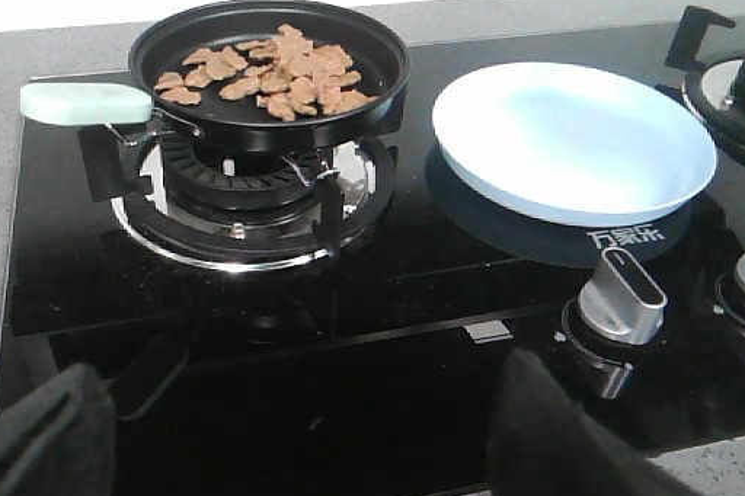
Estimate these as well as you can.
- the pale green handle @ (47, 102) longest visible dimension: 61 millimetres.
